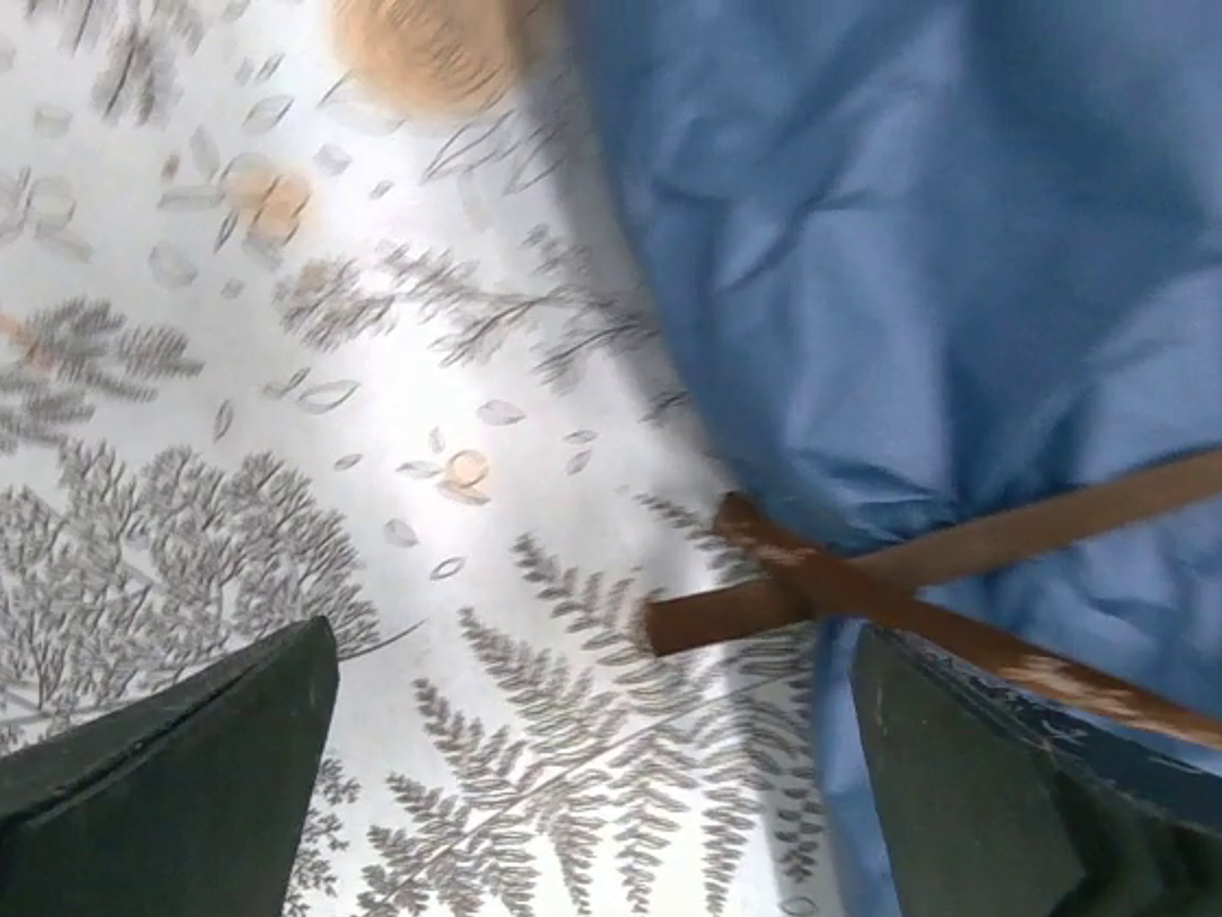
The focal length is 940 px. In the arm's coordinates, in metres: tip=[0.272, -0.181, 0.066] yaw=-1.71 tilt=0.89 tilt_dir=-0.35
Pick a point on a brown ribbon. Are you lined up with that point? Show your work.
Brown ribbon: pixel (819, 584)
Going straight down, the gripper lands at: (535, 616)
Offset right in the image ≈ 0.045 m
Offset up in the image ≈ 0.009 m
Image right, in the arm's axes = (cos(yaw), sin(yaw)) = (cos(-1.71), sin(-1.71)) = (-0.139, -0.990)
Image up, in the arm's axes = (-sin(yaw), cos(yaw)) = (0.990, -0.139)
Move = offset right × image right + offset up × image up = 0.045 × (-0.139, -0.990) + 0.009 × (0.990, -0.139) = (0.003, -0.046) m
Target = tip + move = (0.272, -0.181) + (0.003, -0.046) = (0.275, -0.227) m
Distance to move = √(0.003² + (-0.046)²) = 0.046 m
Lined up (within 0.02 m)? 0.046 ≥ 0.02, so no
